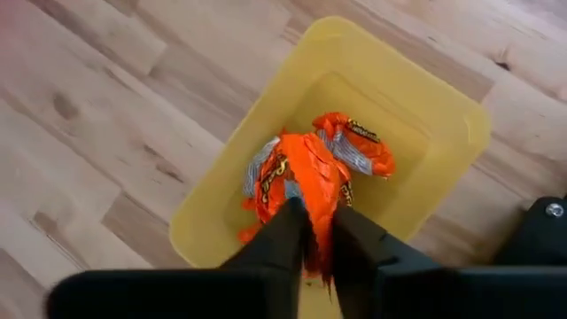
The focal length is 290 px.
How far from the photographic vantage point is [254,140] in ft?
0.709

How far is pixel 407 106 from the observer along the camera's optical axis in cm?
23.5

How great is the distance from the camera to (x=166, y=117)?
10.51 inches

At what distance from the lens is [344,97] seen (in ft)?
0.795

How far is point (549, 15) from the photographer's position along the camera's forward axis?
0.219 m

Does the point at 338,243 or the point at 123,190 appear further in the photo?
the point at 123,190

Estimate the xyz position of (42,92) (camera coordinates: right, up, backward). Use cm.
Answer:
(-25.0, 6.8, -28.8)

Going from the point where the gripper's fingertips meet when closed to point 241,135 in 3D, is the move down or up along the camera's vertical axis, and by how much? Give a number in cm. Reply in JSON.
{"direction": "up", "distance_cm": 3.5}

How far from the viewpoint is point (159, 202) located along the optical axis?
266mm

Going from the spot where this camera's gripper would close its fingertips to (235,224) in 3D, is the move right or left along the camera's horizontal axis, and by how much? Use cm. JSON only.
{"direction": "left", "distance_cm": 5.8}

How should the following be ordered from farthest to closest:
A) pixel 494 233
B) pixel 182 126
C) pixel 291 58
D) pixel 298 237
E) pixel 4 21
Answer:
pixel 4 21 → pixel 182 126 → pixel 494 233 → pixel 291 58 → pixel 298 237

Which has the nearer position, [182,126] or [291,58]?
[291,58]

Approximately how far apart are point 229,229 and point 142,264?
0.094m

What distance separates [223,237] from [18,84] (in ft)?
0.886

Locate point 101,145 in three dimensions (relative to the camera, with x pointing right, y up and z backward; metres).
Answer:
(-0.182, 0.013, -0.277)

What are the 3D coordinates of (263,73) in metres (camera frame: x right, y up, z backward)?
(-0.023, 0.075, -0.254)

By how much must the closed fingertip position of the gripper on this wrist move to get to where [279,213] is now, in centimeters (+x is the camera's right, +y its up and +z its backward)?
(-1.4, 0.2, 2.1)

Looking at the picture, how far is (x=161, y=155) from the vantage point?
26.7cm

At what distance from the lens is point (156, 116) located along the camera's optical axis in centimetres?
26.9

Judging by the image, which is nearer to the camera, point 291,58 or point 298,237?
point 298,237

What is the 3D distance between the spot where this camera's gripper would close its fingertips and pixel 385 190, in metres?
0.144

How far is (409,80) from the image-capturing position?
0.175 m

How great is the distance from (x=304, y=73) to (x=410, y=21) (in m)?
0.100

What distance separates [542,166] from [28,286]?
47.6 centimetres

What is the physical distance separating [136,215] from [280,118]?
164 millimetres

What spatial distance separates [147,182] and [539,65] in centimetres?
34.3

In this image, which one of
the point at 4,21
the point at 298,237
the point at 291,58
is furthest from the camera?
the point at 4,21
